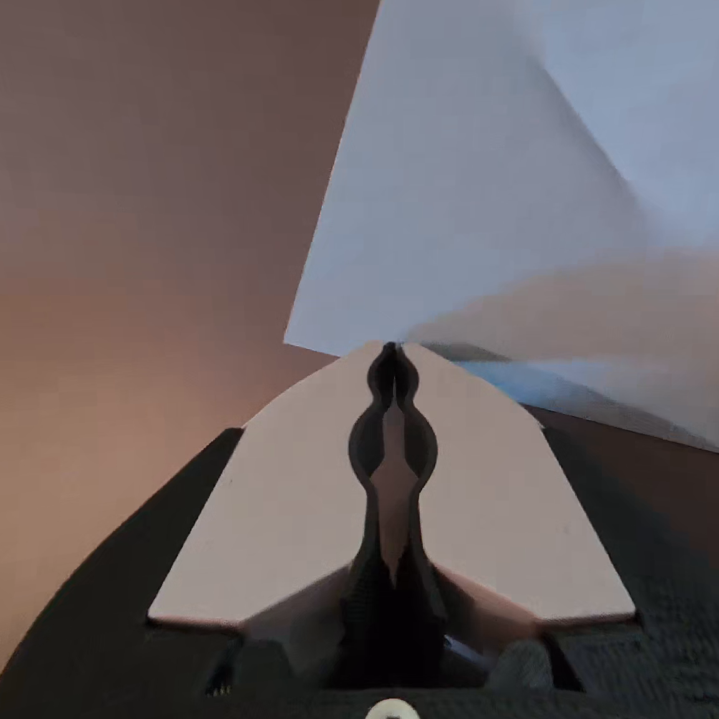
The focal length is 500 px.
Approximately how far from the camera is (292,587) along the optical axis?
0.217 ft

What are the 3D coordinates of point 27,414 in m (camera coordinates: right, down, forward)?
(-0.103, 0.018, 0.166)

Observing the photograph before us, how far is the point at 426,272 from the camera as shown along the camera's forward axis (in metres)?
0.15

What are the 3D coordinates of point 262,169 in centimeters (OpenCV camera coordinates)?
(-3.0, -5.9, 16.3)

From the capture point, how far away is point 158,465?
156mm

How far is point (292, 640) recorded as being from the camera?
66 millimetres

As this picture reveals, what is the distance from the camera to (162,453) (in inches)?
6.14

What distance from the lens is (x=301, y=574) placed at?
0.223 feet

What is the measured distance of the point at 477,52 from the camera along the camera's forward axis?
156 millimetres

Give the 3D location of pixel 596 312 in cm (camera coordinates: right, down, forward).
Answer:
(6.8, -1.3, 13.8)

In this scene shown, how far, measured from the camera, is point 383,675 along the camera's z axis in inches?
5.30

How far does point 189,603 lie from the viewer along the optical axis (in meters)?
0.07
